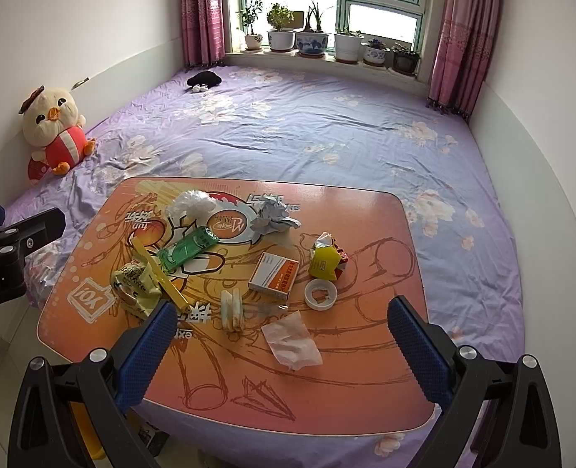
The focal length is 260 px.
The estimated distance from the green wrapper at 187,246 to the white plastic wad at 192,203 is seven centimetres.
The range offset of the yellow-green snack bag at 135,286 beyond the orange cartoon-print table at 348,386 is four centimetres.
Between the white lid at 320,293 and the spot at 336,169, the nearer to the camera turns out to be the white lid at 320,293.
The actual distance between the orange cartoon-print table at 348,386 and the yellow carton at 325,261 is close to fifteen centimetres.
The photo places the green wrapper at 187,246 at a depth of thirty-five centimetres.
